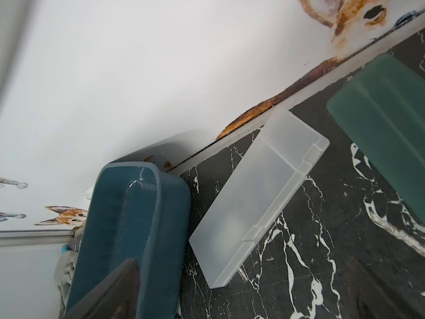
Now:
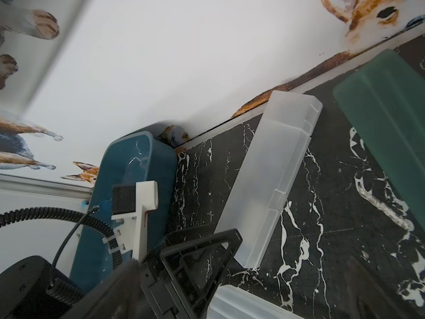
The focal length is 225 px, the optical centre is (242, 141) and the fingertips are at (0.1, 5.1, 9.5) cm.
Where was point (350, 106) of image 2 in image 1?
[348, 119]
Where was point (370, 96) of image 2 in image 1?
[369, 106]
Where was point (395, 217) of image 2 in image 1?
[419, 247]
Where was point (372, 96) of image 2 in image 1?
[372, 107]
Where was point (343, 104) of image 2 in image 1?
[339, 118]
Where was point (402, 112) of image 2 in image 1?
[411, 123]
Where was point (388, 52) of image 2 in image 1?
[383, 56]
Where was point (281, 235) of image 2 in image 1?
[287, 275]
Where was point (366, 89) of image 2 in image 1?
[364, 100]
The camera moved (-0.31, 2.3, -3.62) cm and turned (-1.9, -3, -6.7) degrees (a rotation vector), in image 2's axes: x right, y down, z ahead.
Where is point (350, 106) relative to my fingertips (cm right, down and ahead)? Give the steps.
Match in image 1: (348, 119)
Lens distortion: small
Without the rotation = (348, 119) rotated by (1.9, 3, 6.7) degrees = (365, 124)
Shift in y = 124 − 106 = 18 px
Pixels from centre = 124 − 141 = -17 px
Depth = (focal length × move down − pixels from centre × move ahead) ÷ shift = (225 × 2.3 − (-17) × (-3.62)) ÷ 18 = (517.5 − 61.54) ÷ 18 = 455.96 ÷ 18 = 25.3 cm
Right of the camera ≈ 12.2 cm
Down from the camera ≈ -3.7 cm
Offset = (right, down, depth) − fingertips = (12.2, -3.7, 25.3) − (0.1, 5.1, 9.5) = (12.1, -8.8, 15.8) cm
Is that point where the fingertips would close? no
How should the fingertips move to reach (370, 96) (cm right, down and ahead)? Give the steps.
Match in image 1: (369, 106)
Lens distortion: small
Without the rotation = (369, 106) rotated by (1.9, 3, 6.7) degrees = (389, 113)
Shift in x = 389 − 370 = 19 px
Pixels from centre = 389 − 242 = 147 px
Depth = (focal length × move right − pixels from centre × move ahead) ÷ shift = (225 × (-0.31) − 147 × (-3.62)) ÷ 19 = (-69.75 − (-532.14)) ÷ 19 = 462.39 ÷ 19 = 24.3 cm
Right of the camera ≈ 13.8 cm
Down from the camera ≈ -4.6 cm
Offset = (right, down, depth) − fingertips = (13.8, -4.6, 24.3) − (0.1, 5.1, 9.5) = (13.7, -9.7, 14.8) cm
Is that point where the fingertips would close? no
